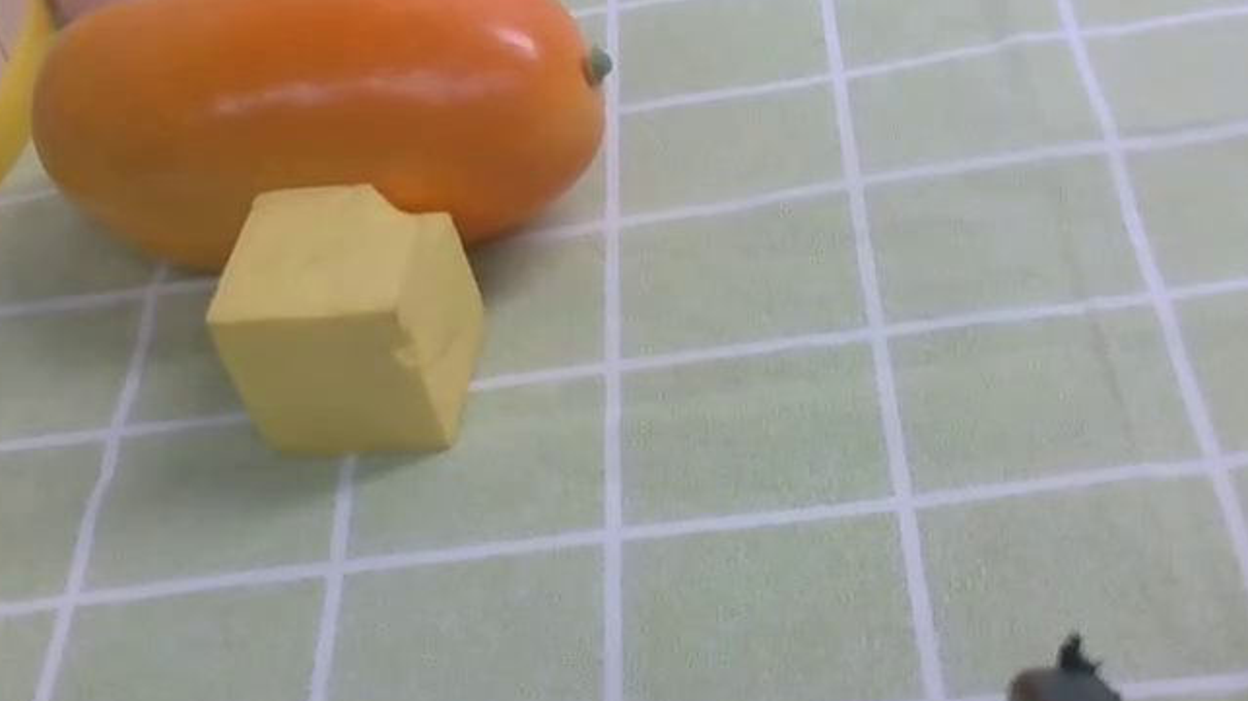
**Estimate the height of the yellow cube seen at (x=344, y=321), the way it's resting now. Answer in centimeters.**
I'd say 4 cm.

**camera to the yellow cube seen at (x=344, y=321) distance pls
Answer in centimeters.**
The yellow cube seen at (x=344, y=321) sits about 29 cm away.

